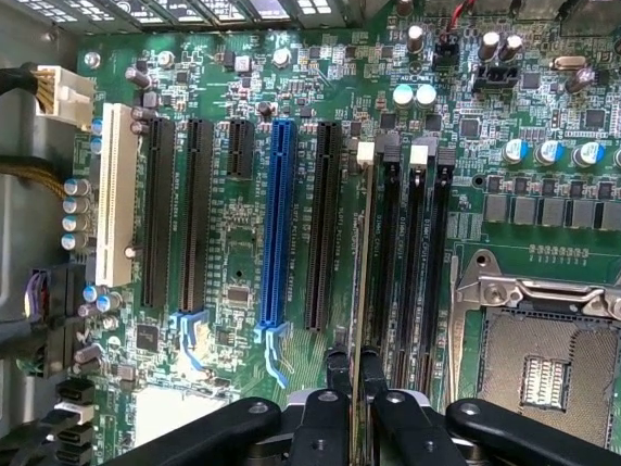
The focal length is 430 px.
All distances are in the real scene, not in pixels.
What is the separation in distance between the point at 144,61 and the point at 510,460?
217mm

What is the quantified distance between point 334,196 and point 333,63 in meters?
0.058

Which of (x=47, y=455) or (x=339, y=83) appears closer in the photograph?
(x=339, y=83)

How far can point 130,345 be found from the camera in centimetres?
21.7

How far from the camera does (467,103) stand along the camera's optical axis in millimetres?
174

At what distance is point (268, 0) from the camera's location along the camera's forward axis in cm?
17.1

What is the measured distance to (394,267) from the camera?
182 millimetres

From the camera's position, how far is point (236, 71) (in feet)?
0.649

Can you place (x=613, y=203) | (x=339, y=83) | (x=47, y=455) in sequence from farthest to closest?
(x=47, y=455) → (x=339, y=83) → (x=613, y=203)

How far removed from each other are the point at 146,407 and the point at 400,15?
213 millimetres

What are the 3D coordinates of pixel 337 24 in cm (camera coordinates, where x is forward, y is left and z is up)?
(18.4, -1.1, 9.0)

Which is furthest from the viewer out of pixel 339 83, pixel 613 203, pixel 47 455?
pixel 47 455

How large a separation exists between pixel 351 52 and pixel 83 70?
5.40 inches

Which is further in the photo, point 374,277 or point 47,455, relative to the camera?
point 47,455

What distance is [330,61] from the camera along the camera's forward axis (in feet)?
0.616

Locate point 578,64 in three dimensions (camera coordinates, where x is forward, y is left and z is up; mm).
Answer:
(162, -103, 65)

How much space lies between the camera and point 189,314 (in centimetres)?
19.8

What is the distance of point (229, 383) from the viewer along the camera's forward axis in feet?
0.670

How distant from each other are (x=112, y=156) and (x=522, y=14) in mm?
185

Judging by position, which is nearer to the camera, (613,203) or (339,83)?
(613,203)

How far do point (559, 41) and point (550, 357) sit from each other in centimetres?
12.5

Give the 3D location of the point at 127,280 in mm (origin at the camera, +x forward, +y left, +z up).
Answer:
(211, 90, -24)

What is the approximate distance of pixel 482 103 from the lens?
0.566 feet
